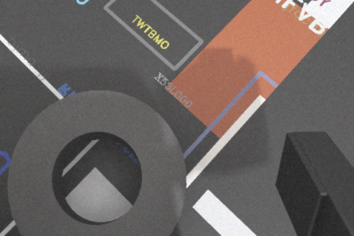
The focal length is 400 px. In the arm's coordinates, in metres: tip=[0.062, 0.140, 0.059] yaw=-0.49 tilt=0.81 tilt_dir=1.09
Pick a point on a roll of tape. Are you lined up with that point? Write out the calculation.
Roll of tape: pixel (79, 128)
Spot straight below the gripper: (112, 171)
Error right in the image ≈ -0.011 m
Error up in the image ≈ 0.014 m
Image right, in the arm's axes = (cos(yaw), sin(yaw)) = (cos(-0.49), sin(-0.49)) = (0.882, -0.471)
Image up, in the arm's axes = (-sin(yaw), cos(yaw)) = (0.471, 0.882)
Move = error right × image right + error up × image up = -0.011 × (0.882, -0.471) + 0.014 × (0.471, 0.882) = (-0.003, 0.018) m
Target = tip + move = (0.062, 0.140) + (-0.003, 0.018) = (0.059, 0.158) m
Length of the move = √((-0.003)² + 0.018²) = 0.018 m
Lined up (within 0.02 m)? 0.018 < 0.02, so yes
